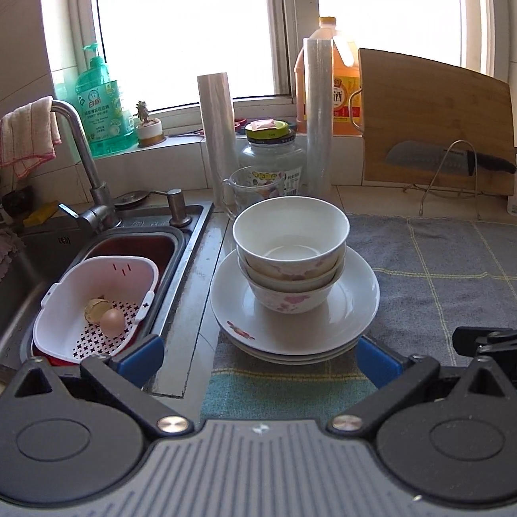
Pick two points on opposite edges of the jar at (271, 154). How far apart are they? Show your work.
Actual size ≈ 10.7 cm
Endpoints: (243, 148), (305, 163)
Size in pixels = √((305 − 243)² + (163 − 148)²) = 64 px
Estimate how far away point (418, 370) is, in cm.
8.1
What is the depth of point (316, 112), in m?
0.44
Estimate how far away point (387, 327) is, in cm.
30.6
